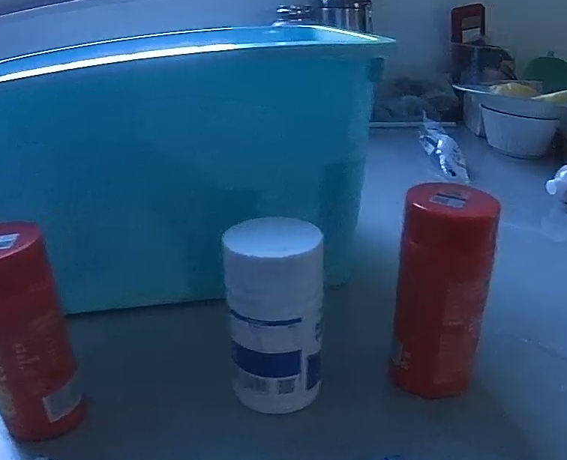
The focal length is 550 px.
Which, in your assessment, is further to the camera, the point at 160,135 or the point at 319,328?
the point at 160,135

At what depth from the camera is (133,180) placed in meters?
0.327

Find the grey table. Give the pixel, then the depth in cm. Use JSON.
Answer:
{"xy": [565, 399], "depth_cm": 28.1}

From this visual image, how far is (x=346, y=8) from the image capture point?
0.848 m

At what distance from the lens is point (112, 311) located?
375mm

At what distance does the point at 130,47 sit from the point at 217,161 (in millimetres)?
220

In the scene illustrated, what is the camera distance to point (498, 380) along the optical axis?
300 mm

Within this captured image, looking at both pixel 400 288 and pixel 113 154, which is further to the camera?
pixel 113 154

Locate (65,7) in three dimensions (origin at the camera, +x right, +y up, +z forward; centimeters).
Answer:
(-34.5, 38.7, 83.5)

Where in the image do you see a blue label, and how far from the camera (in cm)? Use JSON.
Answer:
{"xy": [276, 317], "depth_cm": 25.3}

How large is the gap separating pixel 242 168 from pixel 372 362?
5.44 inches

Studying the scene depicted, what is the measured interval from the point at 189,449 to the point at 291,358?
0.067 metres

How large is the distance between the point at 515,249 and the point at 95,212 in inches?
13.40

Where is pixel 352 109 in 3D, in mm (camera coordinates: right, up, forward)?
(42, 74, 334)

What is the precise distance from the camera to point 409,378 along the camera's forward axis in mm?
288

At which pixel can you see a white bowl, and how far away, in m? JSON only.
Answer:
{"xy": [520, 126], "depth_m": 0.696}

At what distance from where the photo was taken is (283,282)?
24.7 cm

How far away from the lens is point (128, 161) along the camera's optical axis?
0.320m

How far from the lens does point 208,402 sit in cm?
28.7

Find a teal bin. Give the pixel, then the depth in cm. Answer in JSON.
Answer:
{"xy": [146, 159], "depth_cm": 32.1}
